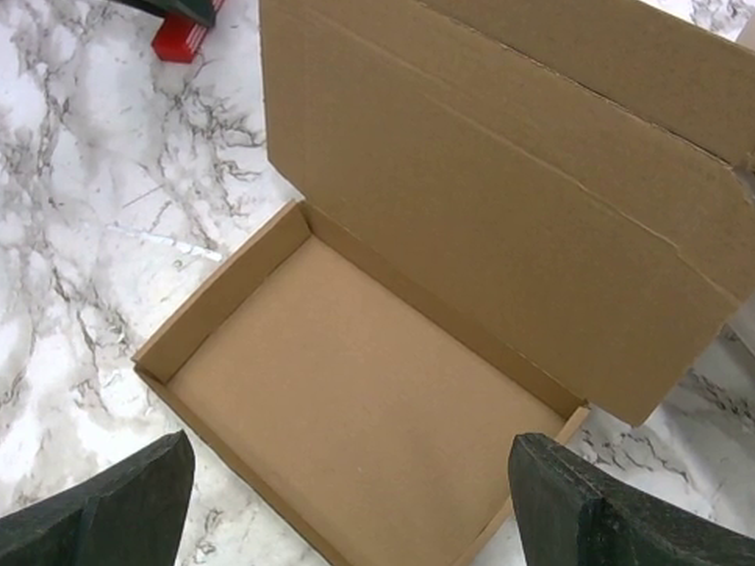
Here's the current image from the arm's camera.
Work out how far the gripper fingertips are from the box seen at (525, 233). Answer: The fingertips are 14.4 centimetres from the box seen at (525, 233).
